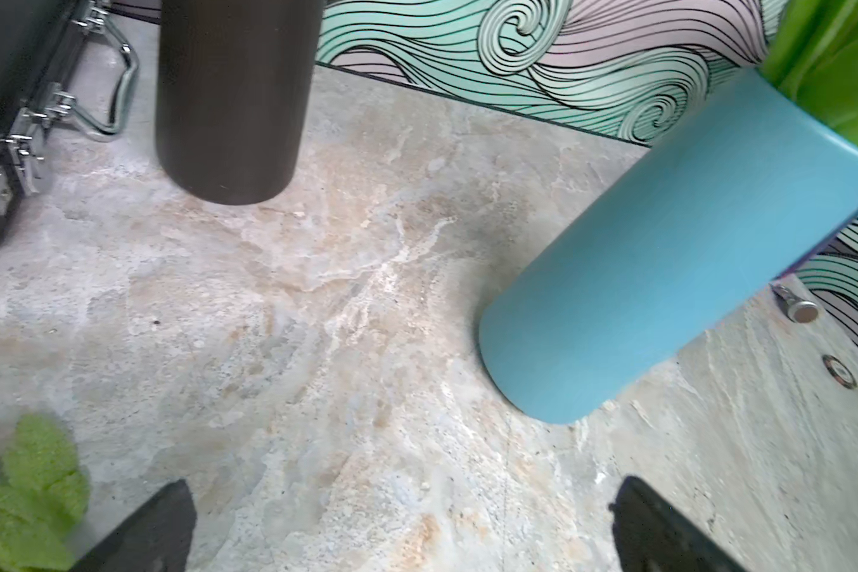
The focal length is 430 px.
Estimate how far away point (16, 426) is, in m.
0.200
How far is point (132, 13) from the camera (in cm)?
43.1
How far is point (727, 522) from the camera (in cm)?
31.9
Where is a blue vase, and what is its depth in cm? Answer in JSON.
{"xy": [750, 181], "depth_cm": 18.0}
